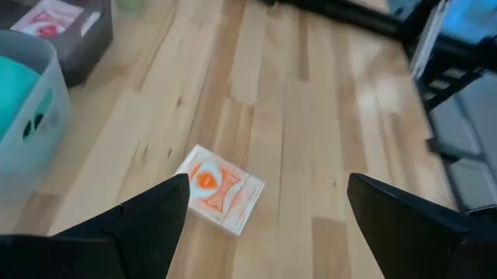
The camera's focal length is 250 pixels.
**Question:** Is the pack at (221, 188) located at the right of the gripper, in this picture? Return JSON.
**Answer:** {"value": false}

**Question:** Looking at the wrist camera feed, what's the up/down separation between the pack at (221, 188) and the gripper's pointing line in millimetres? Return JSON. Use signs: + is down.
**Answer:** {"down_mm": 85}

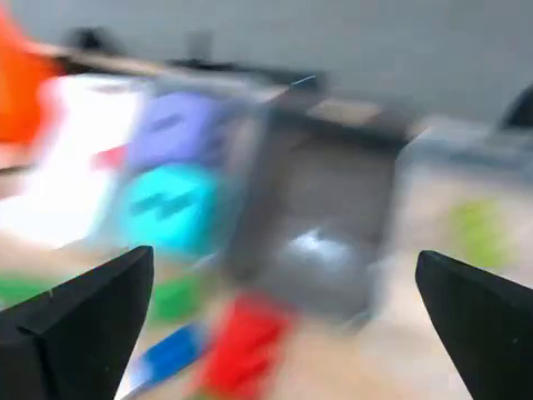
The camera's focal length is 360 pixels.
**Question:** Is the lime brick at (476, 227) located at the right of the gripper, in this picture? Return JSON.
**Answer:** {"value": true}

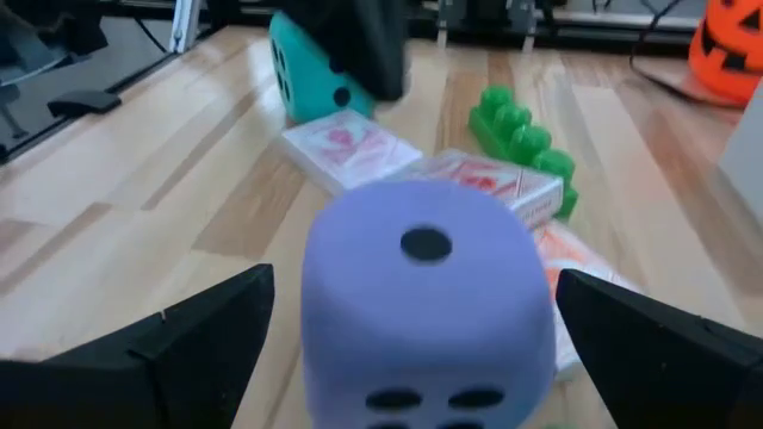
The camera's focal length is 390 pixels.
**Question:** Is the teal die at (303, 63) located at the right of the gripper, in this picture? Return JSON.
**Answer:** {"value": false}

